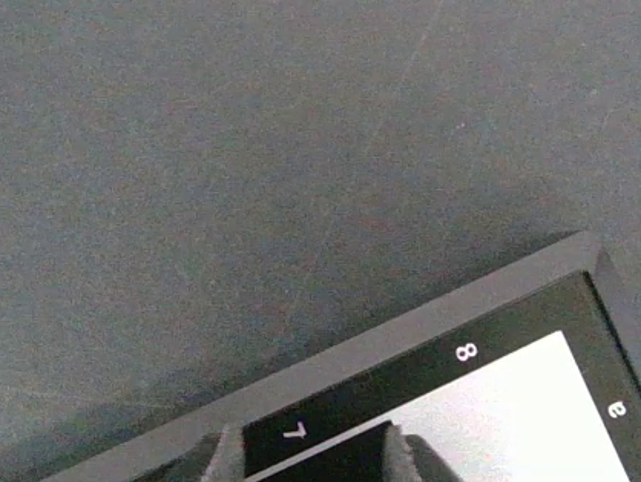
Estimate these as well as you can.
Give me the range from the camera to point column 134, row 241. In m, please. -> 0.114m.
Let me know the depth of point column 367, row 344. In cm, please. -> 10.1cm.
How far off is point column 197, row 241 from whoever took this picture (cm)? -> 11.5cm.
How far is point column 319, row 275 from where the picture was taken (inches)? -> 4.6in.
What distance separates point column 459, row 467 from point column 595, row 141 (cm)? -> 7.0cm.
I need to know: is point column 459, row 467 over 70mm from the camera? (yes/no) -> Yes.
